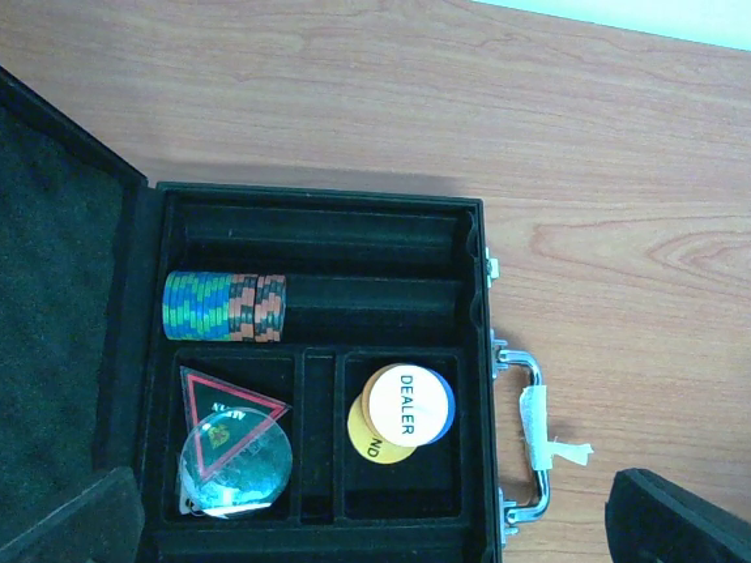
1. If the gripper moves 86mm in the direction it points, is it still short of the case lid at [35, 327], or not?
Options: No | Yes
Yes
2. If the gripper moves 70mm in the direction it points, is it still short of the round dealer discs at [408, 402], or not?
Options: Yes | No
Yes
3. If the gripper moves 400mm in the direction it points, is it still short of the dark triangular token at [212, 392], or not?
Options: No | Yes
No
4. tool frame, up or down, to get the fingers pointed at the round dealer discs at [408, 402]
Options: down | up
down
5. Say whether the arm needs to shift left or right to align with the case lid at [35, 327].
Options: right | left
left
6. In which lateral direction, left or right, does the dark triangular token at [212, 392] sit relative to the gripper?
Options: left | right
left
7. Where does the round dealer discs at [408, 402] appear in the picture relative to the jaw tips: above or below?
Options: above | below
above
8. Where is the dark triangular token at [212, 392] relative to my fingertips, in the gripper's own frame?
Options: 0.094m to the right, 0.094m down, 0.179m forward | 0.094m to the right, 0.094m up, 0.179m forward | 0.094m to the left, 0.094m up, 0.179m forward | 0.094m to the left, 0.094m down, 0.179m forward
0.094m to the left, 0.094m down, 0.179m forward
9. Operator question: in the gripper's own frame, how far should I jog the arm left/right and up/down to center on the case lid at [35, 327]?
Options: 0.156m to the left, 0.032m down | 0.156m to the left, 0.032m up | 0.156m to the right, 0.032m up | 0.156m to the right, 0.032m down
0.156m to the left, 0.032m down
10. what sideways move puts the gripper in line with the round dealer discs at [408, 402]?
0.020m to the right
